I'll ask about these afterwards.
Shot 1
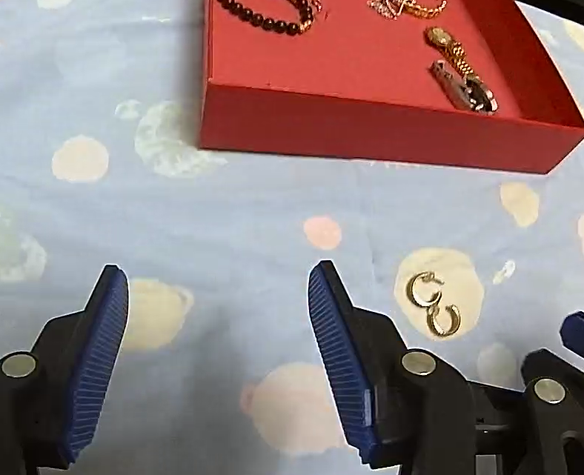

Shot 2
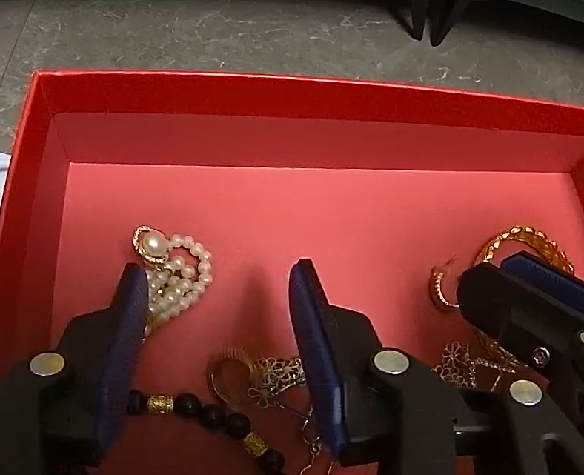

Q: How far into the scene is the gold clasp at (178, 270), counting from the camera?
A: 14.8 cm
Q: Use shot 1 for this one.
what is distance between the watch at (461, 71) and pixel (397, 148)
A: 11.9 cm
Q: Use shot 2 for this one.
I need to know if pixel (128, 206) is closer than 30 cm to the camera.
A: Yes
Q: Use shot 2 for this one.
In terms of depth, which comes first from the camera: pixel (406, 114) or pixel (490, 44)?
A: Pixel (406, 114)
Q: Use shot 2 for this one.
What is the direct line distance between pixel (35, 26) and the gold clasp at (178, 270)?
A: 75.3 cm
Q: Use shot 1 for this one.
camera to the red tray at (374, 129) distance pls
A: 22.3 cm
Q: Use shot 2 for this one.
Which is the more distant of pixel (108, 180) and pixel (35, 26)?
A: Pixel (35, 26)
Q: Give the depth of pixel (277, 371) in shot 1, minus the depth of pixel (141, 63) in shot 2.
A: -47.7 cm
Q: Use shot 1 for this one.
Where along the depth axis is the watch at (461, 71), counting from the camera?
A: 30.8 cm
